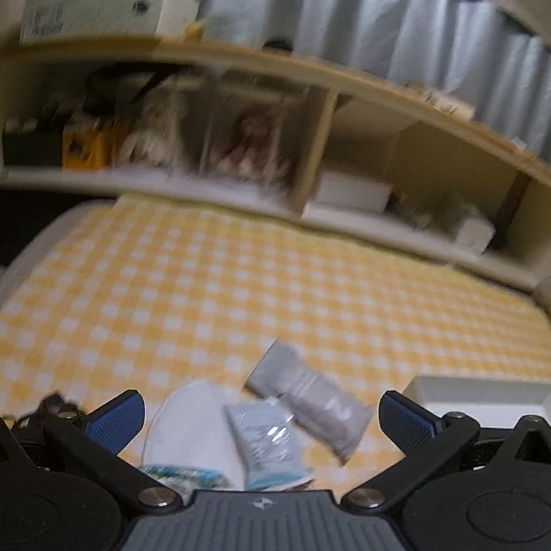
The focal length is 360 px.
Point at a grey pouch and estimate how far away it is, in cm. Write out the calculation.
Location: (329, 413)
Edge pixels: (260, 360), (360, 438)
Apparent size = √((360 − 260)² + (438 − 360)²) = 127 px
Physical size ≈ 14.0 cm
Distance from the camera = focal length × physical size / apparent size = 360 × 14.0 / 127 = 39.7 cm
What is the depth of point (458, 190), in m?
0.829
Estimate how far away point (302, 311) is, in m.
0.493
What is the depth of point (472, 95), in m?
0.714
